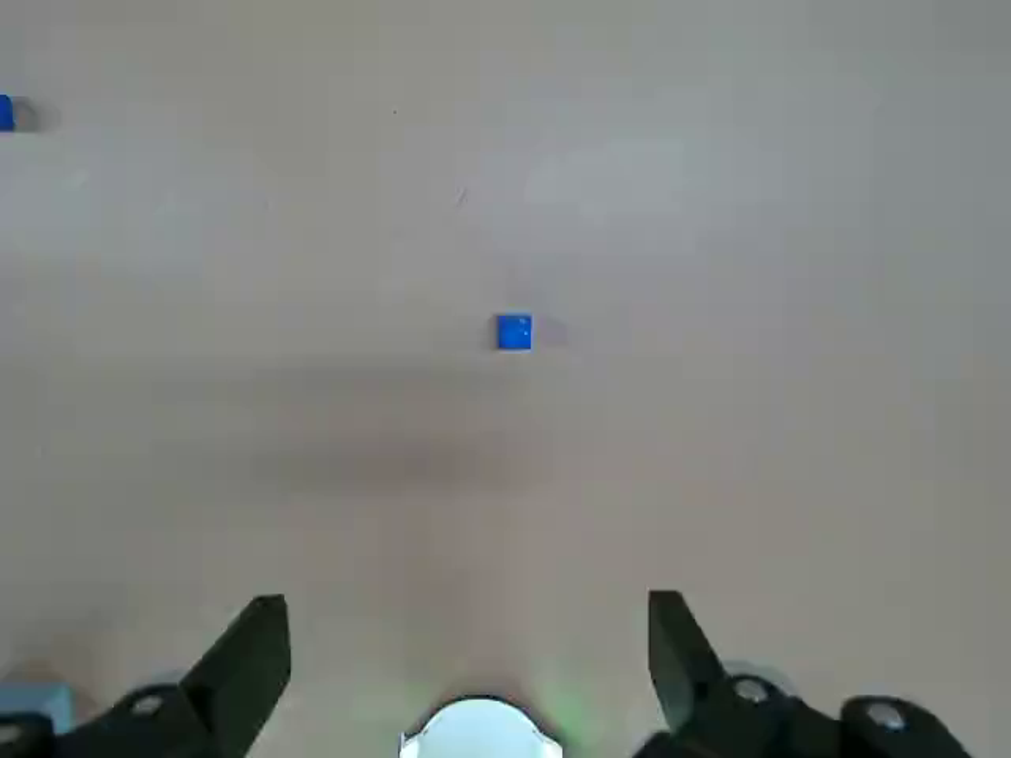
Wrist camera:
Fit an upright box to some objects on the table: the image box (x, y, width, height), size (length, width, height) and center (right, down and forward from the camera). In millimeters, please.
blue cube: [496, 314, 36, 37]; [31, 31, 21]; [10, -45, 606] mm

